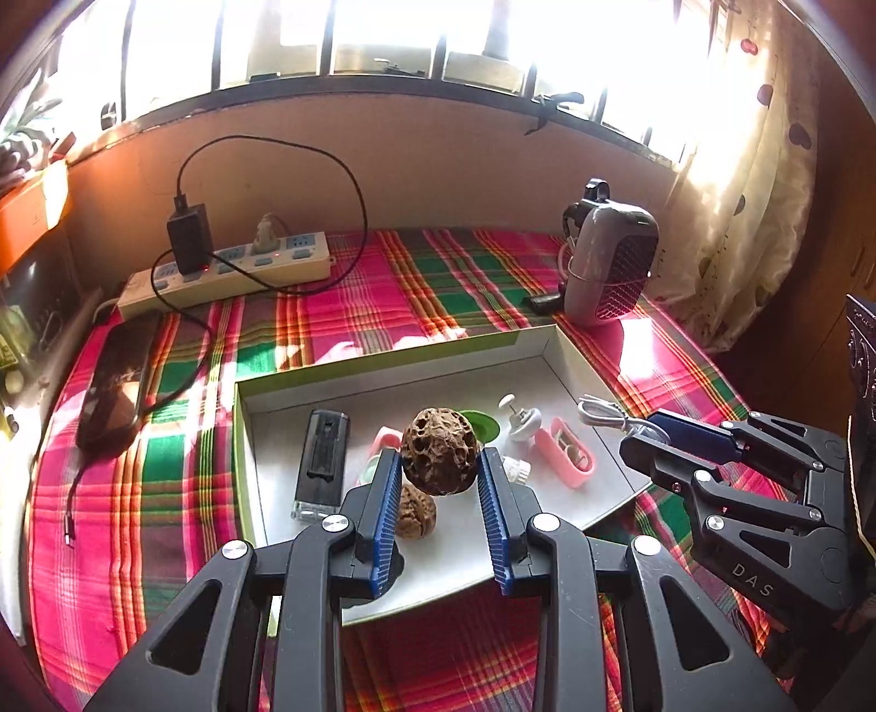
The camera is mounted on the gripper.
> If this photo were rotated 90 degrees counterclockwise, would the walnut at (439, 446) be above or below the power strip?
above
> To get the power strip out of the picture by the shortest sideways route, do I slide it right or left?
left
> If this photo were converted to a disparity image with closer points shown lighter, which would be darker, the power strip or the walnut?
the power strip
